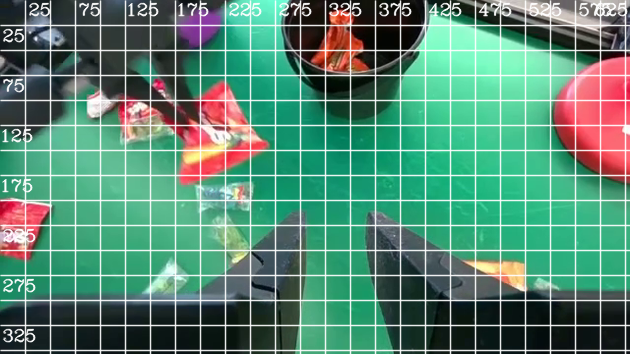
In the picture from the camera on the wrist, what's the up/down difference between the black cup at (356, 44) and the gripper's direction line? 2.7 inches up
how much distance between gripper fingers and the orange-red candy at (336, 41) Approx. 13.1 inches
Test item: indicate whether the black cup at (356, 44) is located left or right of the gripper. Right
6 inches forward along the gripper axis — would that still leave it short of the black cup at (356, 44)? Yes
